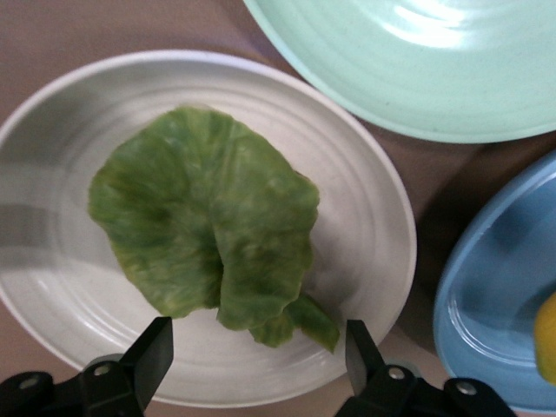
Direction check: does moving the dark green wrinkly lettuce leaf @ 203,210 to the lemon mean going left or right in the image? right
Does the dark green wrinkly lettuce leaf measure wider than 6 centimetres? Answer yes or no. yes
Which way along the image's horizontal axis does the blue plate @ 499,277 need to go to meet the dark green wrinkly lettuce leaf? Reply with left or right. left
Where is the dark green wrinkly lettuce leaf vertically in the frame compared to the lemon, up or down? up
Ignoring left and right, is the blue plate @ 499,277 up or down from the dark green wrinkly lettuce leaf in the picture? down
